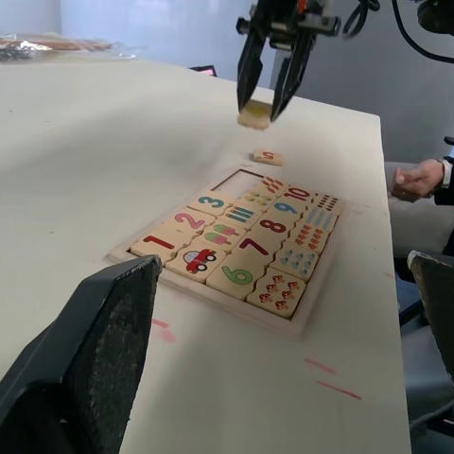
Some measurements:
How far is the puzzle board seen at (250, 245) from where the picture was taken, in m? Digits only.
0.270

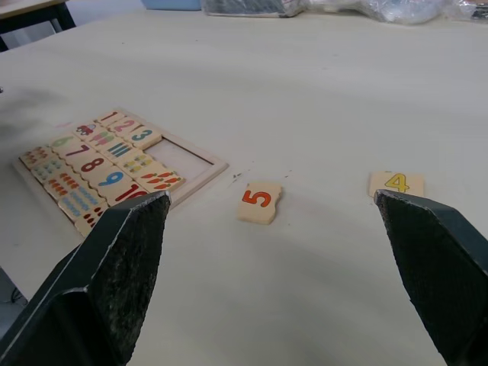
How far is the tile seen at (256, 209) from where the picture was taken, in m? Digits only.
0.210

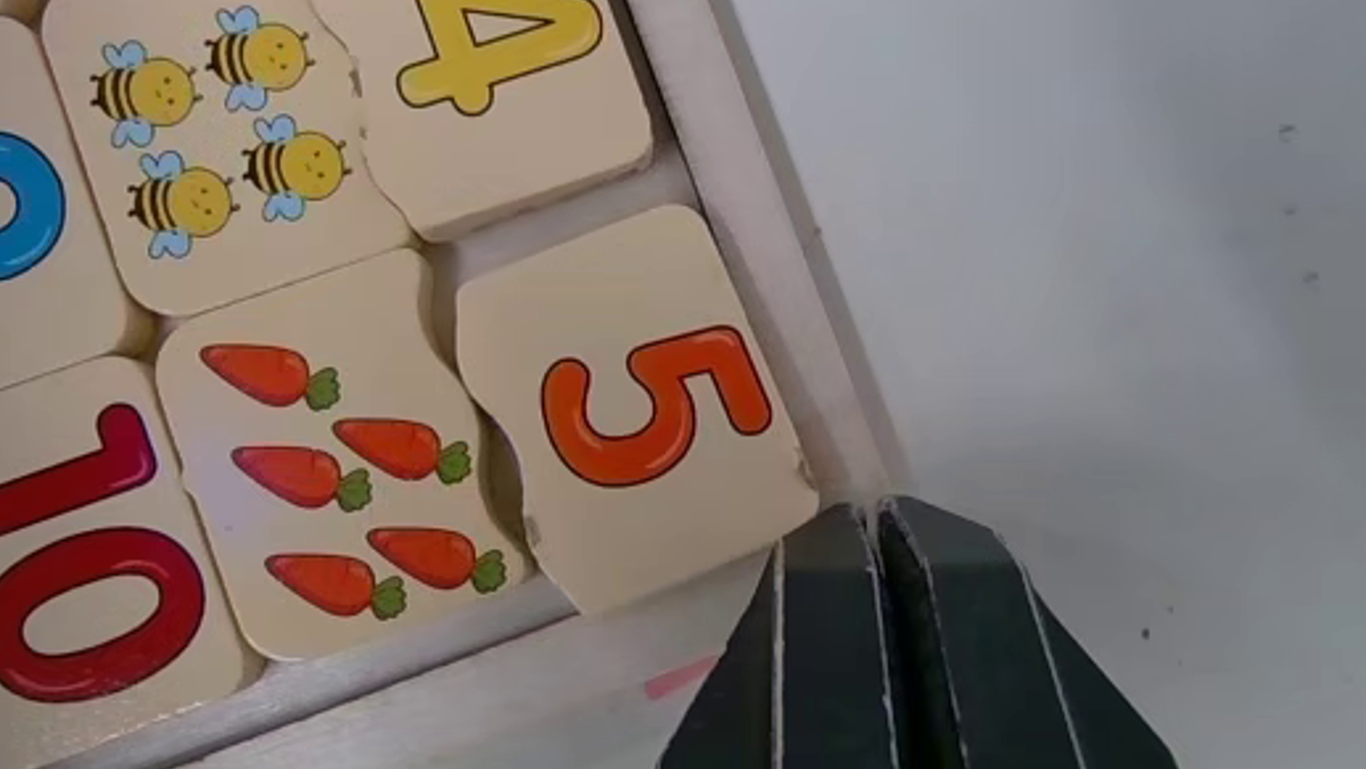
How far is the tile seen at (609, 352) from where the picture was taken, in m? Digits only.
0.103

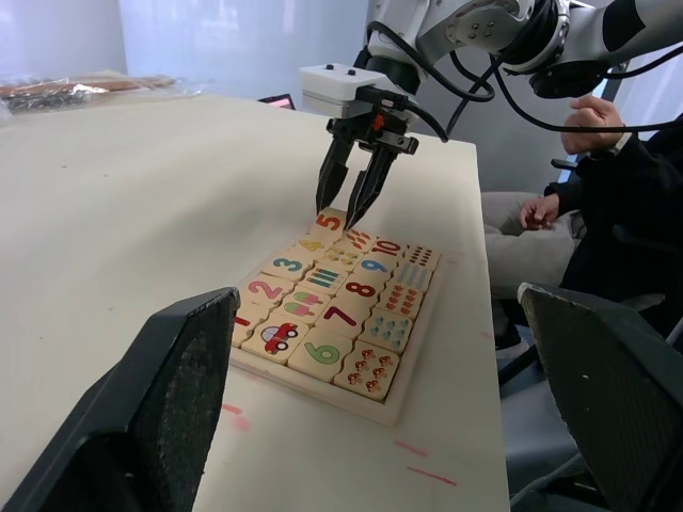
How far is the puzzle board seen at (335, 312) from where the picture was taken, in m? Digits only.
0.274

